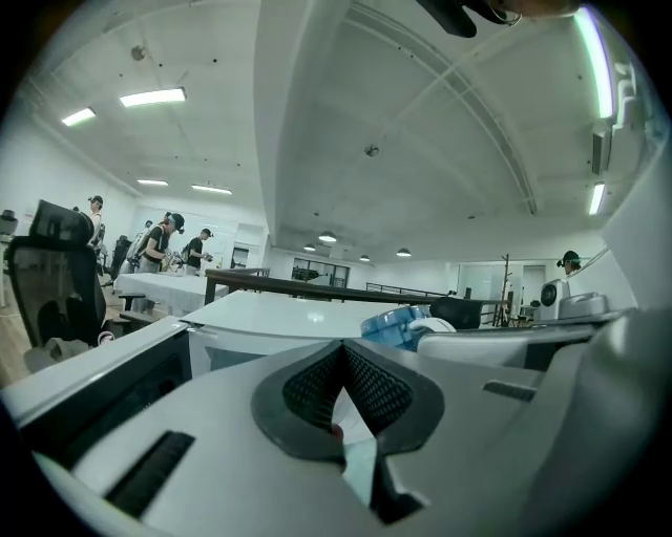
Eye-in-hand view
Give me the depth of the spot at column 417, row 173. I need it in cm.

295.8 cm.

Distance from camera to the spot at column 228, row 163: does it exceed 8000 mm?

No

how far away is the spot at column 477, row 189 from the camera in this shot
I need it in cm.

279.5 cm from the camera.

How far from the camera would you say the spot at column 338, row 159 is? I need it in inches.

Around 116.9 in.

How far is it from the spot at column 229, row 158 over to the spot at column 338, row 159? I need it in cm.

It's about 279.5 cm.

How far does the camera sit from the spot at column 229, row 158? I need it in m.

It's about 3.086 m away.

